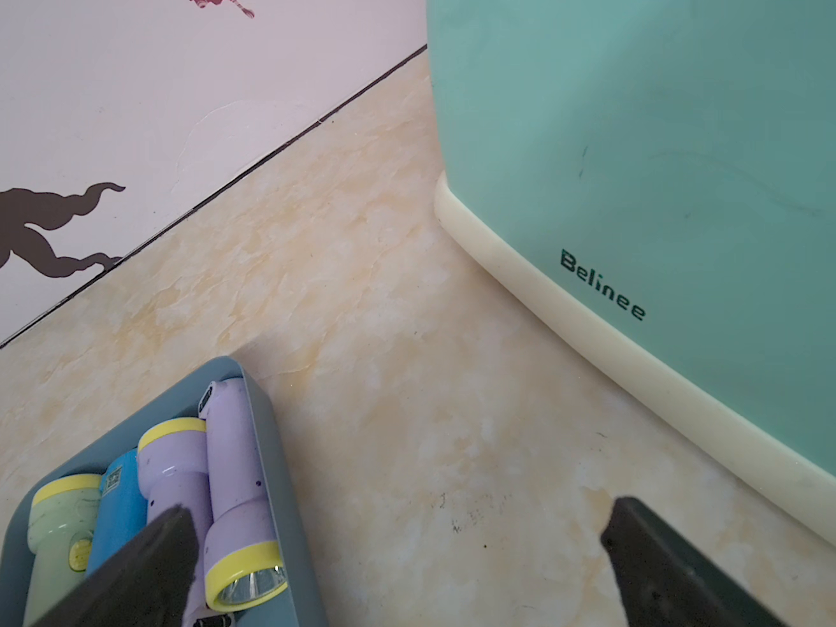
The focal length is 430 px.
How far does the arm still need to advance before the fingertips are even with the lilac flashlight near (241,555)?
approx. 0.073 metres
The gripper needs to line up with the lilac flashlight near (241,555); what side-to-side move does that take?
left: 0.082 metres
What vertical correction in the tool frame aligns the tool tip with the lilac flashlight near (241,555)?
down: 0.119 metres
